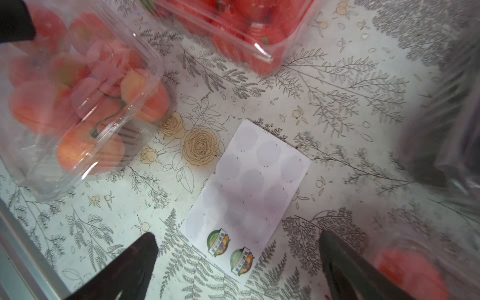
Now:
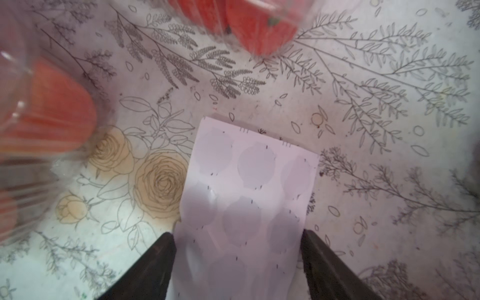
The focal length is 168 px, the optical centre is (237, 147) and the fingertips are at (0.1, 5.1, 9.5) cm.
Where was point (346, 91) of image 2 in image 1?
[317, 98]
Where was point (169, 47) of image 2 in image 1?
[210, 69]
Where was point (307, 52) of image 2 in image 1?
[293, 73]
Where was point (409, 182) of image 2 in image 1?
[357, 157]
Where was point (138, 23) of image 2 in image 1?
[194, 56]
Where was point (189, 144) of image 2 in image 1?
[217, 124]
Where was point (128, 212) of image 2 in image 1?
[178, 160]
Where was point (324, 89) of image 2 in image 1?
[302, 96]
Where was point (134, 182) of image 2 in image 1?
[183, 143]
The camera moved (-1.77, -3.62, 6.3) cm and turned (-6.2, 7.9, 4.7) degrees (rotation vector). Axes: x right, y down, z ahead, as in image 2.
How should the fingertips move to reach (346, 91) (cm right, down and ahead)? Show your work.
Same point in image 1: (317, 98)
Lens distortion: small
Without the rotation = (317, 98) rotated by (6.2, -7.9, -4.7) degrees = (288, 75)
Shift in x = 288 - 346 = -58 px
Pixels from centre = 288 - 237 = 51 px
Depth = (focal length * move right - pixels from centre * move ahead) / shift = (168 * (-1.77) - 51 * 6.3) / (-58) = (-297.36 - 321.3) / (-58) = -618.66 / (-58) = 10.7 cm
Right of the camera ~ 7.0 cm
Down from the camera ~ -3.3 cm
Offset = (right, down, depth) - fingertips = (7.0, -3.3, 10.7) - (0.1, 5.1, 9.5) = (6.9, -8.4, 1.2) cm
Would the fingertips close on that exact spot? no
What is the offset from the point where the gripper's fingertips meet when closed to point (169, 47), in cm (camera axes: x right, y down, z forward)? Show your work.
Same point in image 1: (210, 69)
Lens distortion: small
Without the rotation = (210, 69) rotated by (6.2, -7.9, -4.7) degrees = (175, 46)
Shift in x = 175 - 169 = 6 px, too small to triangulate
Depth ~ 10.9 cm
Right of the camera ~ -4.4 cm
Down from the camera ~ -6.0 cm
Offset = (right, down, depth) - fingertips = (-4.4, -6.0, 10.9) - (0.1, 5.1, 9.5) = (-4.5, -11.1, 1.4) cm
Would the fingertips close on that exact spot? no
